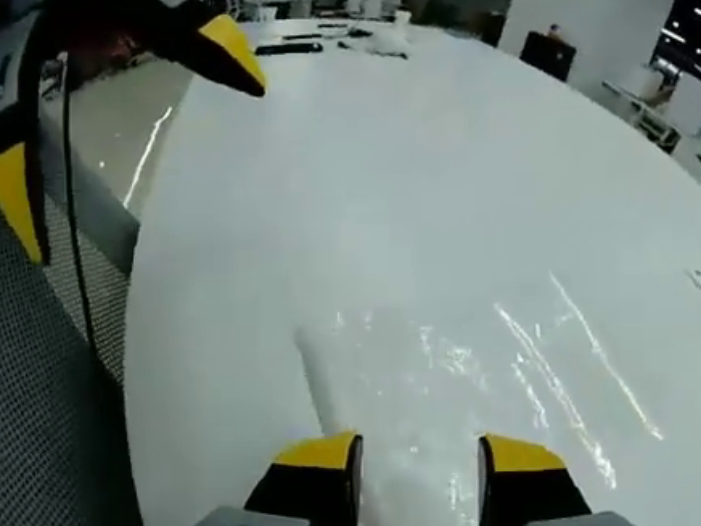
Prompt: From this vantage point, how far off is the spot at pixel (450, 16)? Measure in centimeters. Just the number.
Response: 418.2

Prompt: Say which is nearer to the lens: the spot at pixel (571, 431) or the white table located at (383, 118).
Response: spot at pixel (571, 431)

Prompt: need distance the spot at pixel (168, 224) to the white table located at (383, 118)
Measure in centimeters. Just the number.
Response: 30.8

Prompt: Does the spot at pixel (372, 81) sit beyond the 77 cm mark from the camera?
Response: No

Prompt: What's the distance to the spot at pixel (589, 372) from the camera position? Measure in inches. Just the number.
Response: 7.3

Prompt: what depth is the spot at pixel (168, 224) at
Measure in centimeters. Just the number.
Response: 26.1

